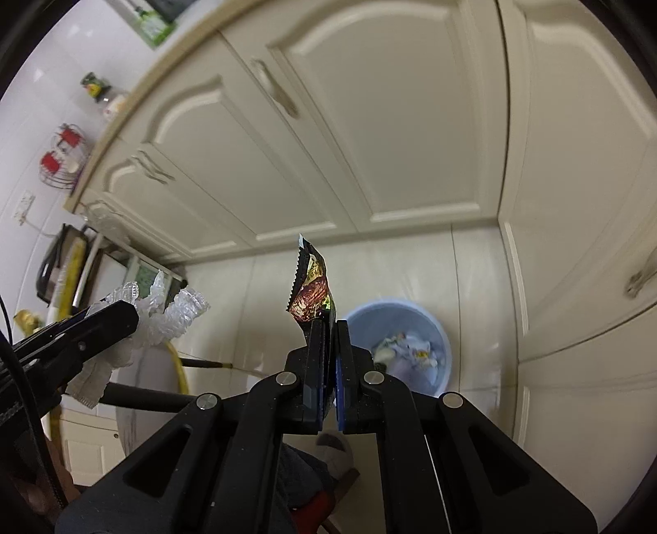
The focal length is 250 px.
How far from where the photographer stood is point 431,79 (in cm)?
30.1

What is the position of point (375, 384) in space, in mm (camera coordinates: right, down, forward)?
(15, 37, 71)

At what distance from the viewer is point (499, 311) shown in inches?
21.97

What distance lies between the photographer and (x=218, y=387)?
84.4 cm

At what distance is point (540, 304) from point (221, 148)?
0.748 m

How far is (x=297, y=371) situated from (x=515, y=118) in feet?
1.682

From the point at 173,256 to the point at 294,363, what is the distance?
4.200ft

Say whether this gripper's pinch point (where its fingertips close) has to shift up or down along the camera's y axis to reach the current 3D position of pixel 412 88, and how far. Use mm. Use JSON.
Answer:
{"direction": "up", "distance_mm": 325}

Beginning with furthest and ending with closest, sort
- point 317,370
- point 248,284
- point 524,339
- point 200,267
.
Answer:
point 200,267, point 248,284, point 524,339, point 317,370

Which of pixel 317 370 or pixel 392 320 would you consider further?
pixel 392 320

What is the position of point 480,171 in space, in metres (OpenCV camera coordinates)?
(0.342, -0.208, 0.461)

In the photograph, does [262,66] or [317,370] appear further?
[262,66]

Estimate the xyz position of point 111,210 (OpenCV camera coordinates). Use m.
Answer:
(-0.874, -0.225, 0.745)

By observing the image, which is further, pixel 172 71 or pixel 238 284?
pixel 238 284

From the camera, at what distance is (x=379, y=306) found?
19.23 inches

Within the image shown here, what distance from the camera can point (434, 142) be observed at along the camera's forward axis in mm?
423

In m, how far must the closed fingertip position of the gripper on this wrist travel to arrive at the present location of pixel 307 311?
0.019

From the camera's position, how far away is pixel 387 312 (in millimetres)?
510

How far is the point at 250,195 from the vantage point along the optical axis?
2.115 ft

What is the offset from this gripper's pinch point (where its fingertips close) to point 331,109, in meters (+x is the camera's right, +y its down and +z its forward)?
(0.008, -0.311, 0.261)

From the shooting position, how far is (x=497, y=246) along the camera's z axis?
625 millimetres

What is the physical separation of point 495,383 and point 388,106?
2.187 feet

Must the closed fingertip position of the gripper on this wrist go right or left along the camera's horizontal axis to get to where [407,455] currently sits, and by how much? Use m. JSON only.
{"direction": "right", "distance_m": 0.017}

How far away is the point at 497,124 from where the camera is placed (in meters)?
0.341

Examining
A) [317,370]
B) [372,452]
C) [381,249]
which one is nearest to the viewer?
[317,370]

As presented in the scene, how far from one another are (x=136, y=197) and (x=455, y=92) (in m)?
0.931

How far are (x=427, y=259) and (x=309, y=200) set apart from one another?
0.381 metres
